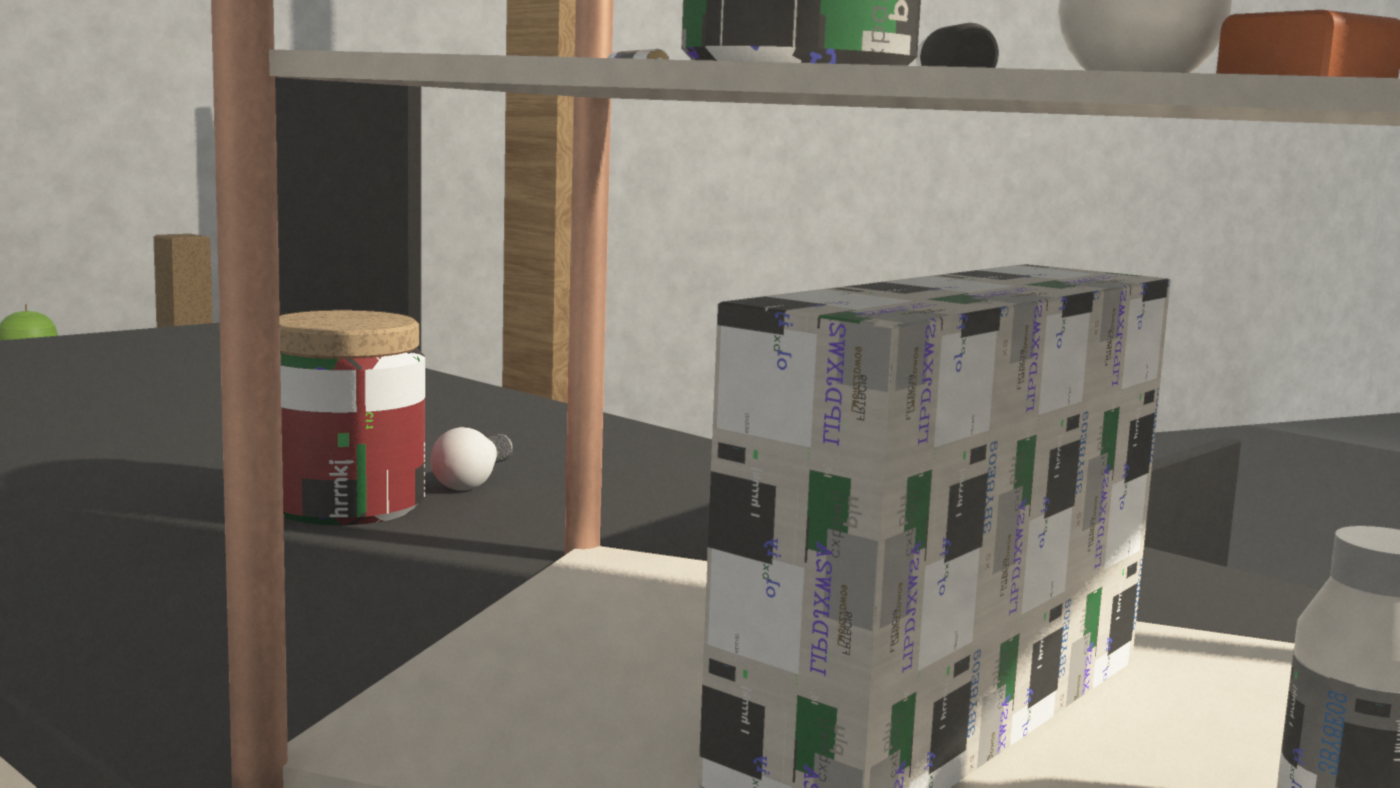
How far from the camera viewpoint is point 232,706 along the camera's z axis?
0.46m

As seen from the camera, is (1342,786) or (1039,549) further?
(1039,549)

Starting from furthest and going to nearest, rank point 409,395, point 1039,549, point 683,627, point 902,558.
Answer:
1. point 409,395
2. point 683,627
3. point 1039,549
4. point 902,558

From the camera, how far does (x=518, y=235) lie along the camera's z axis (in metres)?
2.72

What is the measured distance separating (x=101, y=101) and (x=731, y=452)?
3142mm

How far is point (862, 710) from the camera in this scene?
41.6 cm

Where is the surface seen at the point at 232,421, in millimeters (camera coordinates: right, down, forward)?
(-144, 8, 437)

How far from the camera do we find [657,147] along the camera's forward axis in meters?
3.80

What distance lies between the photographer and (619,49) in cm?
370.0

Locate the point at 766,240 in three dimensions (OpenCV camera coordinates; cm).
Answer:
(18.7, -43.2, 399.6)

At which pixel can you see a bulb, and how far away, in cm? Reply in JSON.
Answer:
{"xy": [467, 457], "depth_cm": 81.8}

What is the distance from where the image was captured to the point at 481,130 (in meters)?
3.58

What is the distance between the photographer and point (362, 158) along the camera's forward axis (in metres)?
2.80

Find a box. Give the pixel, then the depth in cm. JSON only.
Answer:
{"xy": [922, 519], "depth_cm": 42.3}

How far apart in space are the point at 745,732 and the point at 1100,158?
4.29 m

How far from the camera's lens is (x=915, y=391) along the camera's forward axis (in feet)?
1.34

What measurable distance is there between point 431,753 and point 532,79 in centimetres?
22.9

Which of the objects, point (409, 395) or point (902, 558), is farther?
point (409, 395)

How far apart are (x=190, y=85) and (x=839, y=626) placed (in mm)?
3189
